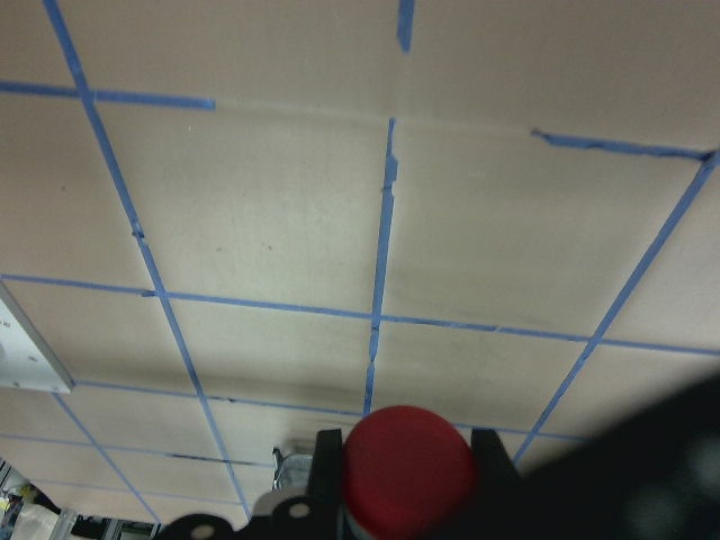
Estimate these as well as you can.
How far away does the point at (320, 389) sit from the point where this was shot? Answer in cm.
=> approximately 70.8 cm
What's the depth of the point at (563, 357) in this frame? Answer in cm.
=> approximately 59.5 cm
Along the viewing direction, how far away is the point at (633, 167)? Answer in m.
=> approximately 0.399 m
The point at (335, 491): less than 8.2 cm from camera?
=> nope
